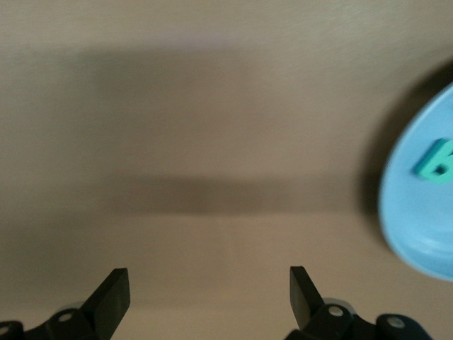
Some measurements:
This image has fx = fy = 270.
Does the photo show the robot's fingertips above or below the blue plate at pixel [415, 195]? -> In the photo, the robot's fingertips are below the blue plate at pixel [415, 195].
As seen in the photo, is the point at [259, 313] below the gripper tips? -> Yes.
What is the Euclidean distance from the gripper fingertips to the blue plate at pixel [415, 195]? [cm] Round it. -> My estimate: 18 cm.
